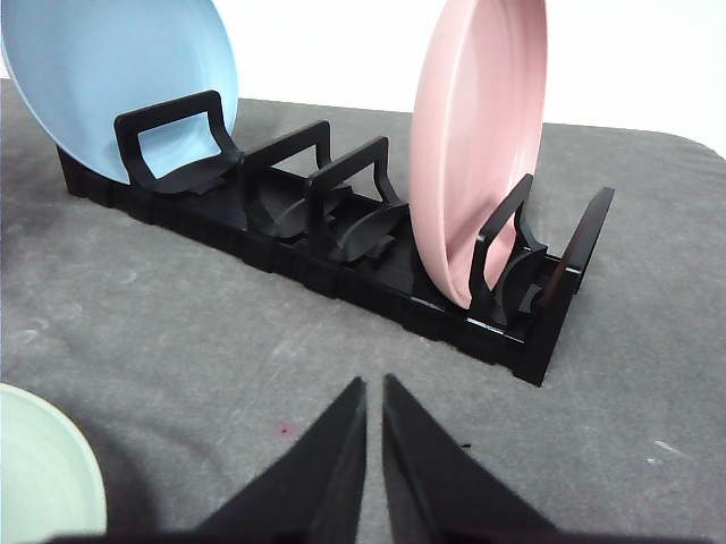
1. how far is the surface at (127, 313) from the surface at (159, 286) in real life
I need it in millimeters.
~31 millimeters
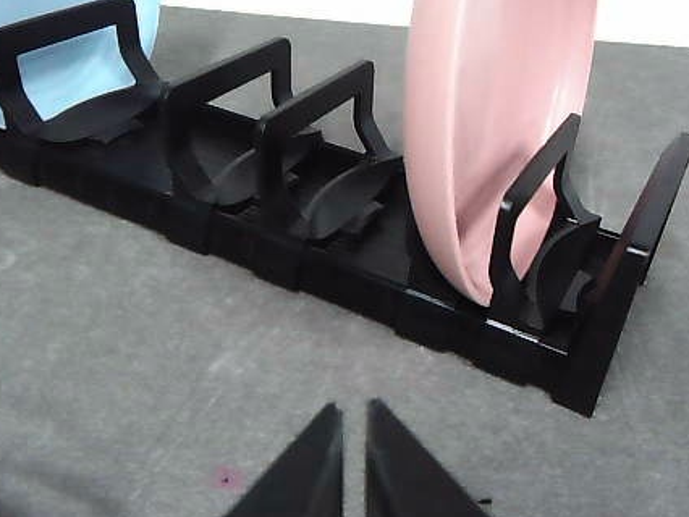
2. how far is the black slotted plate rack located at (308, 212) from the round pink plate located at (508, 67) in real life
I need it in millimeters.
~120 millimeters
